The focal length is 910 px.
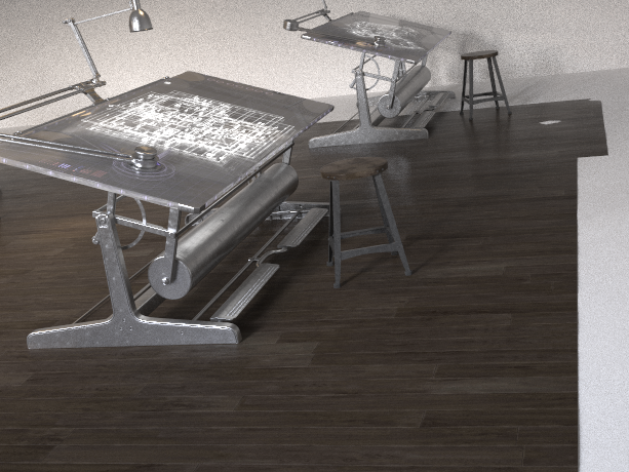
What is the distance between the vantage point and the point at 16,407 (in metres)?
3.47

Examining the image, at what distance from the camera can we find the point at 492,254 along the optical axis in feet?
14.1

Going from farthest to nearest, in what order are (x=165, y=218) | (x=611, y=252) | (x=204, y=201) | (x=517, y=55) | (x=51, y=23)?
(x=51, y=23) → (x=517, y=55) → (x=165, y=218) → (x=611, y=252) → (x=204, y=201)

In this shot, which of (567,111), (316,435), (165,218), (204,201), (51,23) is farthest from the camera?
(51,23)

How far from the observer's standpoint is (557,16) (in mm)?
8993

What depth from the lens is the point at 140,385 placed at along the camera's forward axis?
3494 millimetres

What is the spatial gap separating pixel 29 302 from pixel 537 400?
9.06 feet

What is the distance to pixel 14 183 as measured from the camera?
7.68m

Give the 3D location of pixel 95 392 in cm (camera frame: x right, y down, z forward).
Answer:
(-82, 59, 350)

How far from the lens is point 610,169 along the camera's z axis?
5.43 m

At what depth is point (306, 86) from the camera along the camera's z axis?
32.6 feet

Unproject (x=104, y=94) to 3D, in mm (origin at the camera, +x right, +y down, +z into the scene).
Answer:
(-2428, -1635, 10627)

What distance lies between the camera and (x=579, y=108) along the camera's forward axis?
7.34 metres

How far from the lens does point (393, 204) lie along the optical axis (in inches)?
211

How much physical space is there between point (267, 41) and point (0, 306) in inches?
232

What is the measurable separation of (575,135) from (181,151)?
11.3 feet

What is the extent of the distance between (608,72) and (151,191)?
21.6 feet

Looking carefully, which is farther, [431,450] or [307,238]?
[307,238]

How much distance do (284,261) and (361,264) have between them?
44 cm

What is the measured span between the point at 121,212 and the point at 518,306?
3308 mm

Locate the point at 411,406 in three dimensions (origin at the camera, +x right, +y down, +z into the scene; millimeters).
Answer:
(324, 565, 3006)

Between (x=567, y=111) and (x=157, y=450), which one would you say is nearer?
(x=157, y=450)
